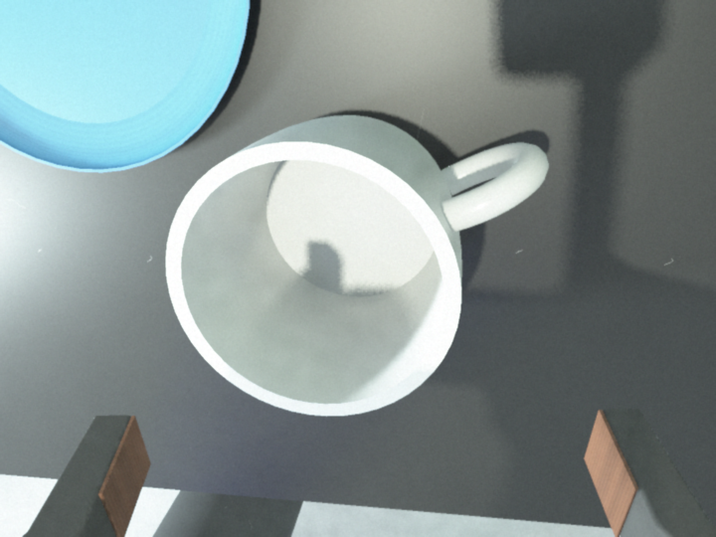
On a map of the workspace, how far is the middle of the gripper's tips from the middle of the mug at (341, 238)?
approx. 2.8 centimeters

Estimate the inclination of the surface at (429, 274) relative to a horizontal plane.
approx. 83 degrees

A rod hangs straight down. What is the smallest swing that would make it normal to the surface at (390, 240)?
approx. 0 degrees

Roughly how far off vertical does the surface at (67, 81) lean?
approx. 90 degrees

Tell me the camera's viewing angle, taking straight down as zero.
approx. 26 degrees

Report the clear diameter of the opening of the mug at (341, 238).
approx. 8.2 centimeters

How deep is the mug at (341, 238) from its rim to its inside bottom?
approx. 7.0 centimeters

